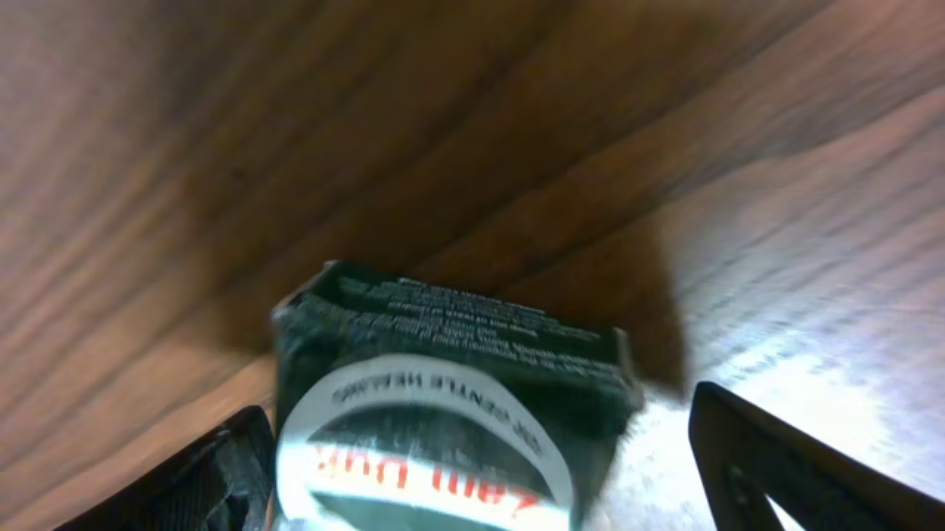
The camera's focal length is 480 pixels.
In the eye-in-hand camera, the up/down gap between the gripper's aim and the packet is 18 mm up.
